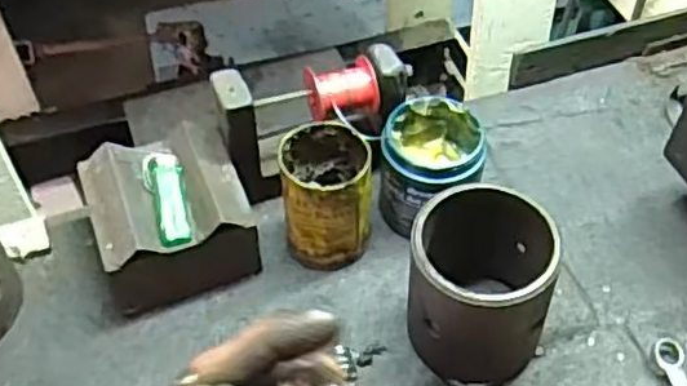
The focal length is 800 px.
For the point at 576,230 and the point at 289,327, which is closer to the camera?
the point at 289,327

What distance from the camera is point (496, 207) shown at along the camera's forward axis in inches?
25.73

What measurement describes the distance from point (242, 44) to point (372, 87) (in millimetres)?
949

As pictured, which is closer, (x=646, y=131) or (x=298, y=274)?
(x=298, y=274)

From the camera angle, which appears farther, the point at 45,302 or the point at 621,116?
the point at 621,116

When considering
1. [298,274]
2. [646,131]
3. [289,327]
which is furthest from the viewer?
[646,131]

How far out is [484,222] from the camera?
0.66 meters

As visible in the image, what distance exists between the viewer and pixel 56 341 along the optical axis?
690mm

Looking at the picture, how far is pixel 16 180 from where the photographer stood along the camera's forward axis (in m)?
0.89

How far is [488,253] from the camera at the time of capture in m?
0.66

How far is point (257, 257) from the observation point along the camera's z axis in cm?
71.9

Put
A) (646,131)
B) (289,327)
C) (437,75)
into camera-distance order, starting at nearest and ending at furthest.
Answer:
(289,327) → (646,131) → (437,75)

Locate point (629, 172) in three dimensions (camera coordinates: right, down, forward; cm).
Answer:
(29.5, -2.1, 80.2)

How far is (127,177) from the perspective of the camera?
68.1 cm

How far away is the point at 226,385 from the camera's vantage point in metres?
0.27

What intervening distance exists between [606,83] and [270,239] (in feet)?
1.38

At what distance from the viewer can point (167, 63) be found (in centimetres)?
151.6

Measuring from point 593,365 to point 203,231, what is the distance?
1.114 feet

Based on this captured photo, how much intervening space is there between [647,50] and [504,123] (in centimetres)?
21.2

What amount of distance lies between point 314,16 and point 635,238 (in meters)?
1.03

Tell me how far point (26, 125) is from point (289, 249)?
64.1 cm

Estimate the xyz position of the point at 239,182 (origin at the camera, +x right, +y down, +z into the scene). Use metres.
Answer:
(-0.087, -0.009, 0.694)

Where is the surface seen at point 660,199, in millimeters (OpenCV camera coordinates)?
(317, 7, 774)
